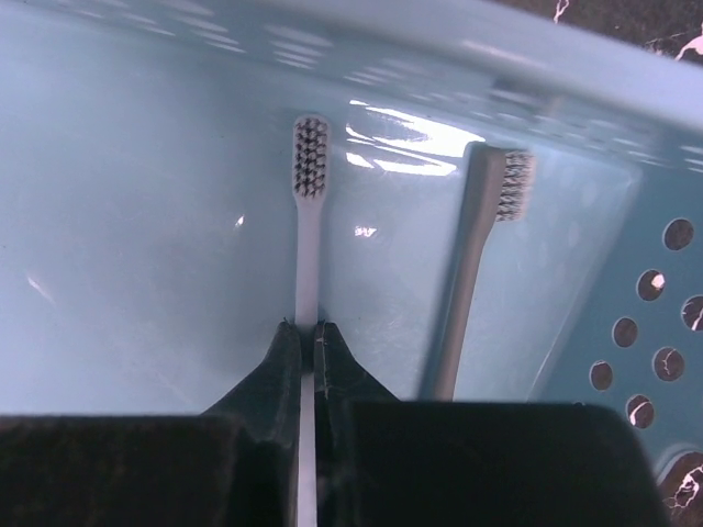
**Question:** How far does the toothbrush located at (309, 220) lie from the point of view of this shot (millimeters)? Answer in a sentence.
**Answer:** The z-distance from the camera to the toothbrush located at (309, 220) is 132 millimeters.

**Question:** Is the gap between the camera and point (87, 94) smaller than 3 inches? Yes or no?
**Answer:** No.

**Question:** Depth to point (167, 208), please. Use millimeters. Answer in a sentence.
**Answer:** Along the camera's viewing axis, point (167, 208) is 130 millimeters out.

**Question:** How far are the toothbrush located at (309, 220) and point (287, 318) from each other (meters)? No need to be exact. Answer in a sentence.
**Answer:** Going straight from the toothbrush located at (309, 220) to point (287, 318) covers 0.03 meters.

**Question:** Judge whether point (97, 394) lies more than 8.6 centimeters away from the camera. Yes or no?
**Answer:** Yes.

